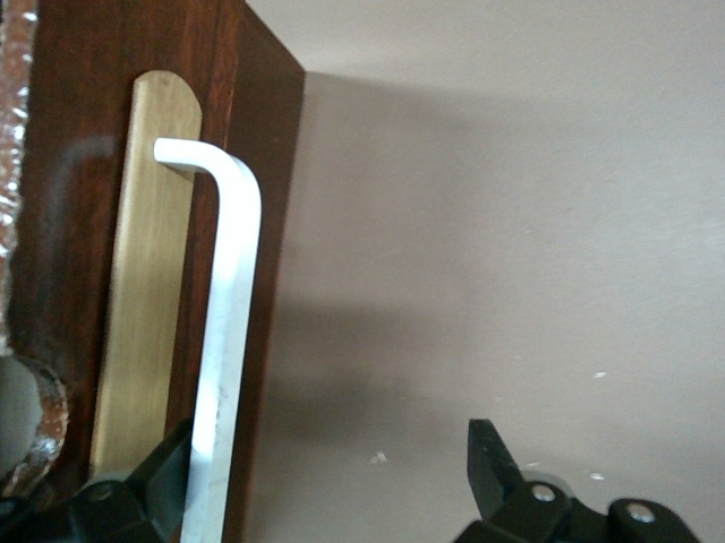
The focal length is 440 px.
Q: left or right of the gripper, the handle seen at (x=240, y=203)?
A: left
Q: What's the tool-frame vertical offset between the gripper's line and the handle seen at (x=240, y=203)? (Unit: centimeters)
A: up 8.7 cm
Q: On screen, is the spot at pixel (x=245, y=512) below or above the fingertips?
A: below
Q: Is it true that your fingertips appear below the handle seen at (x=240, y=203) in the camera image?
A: yes
